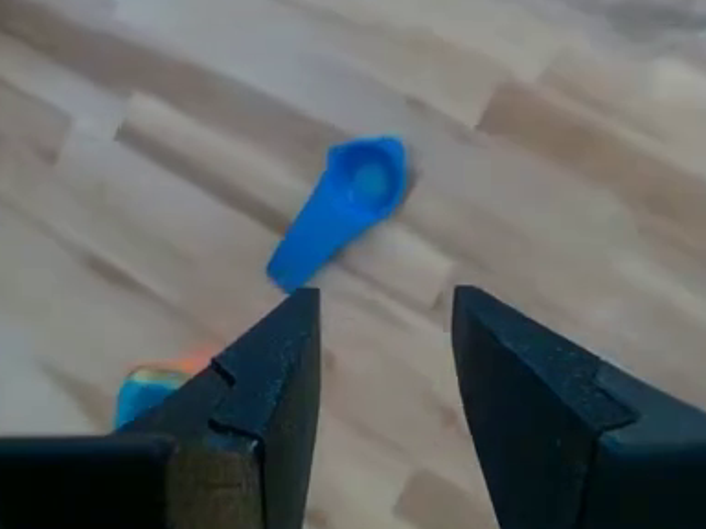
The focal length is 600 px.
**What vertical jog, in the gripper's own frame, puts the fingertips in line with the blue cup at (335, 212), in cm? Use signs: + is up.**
-8.9

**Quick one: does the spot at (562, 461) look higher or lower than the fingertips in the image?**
lower

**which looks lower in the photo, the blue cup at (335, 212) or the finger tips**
the finger tips

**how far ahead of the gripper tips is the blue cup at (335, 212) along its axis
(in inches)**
11.2

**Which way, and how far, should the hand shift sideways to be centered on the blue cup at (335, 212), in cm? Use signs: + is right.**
-1.3

